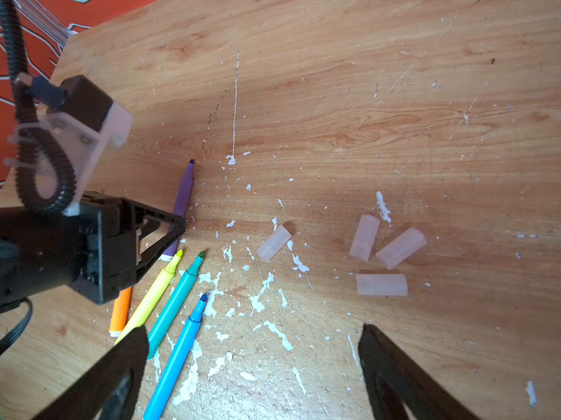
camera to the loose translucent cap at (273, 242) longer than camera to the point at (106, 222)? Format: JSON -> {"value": true}
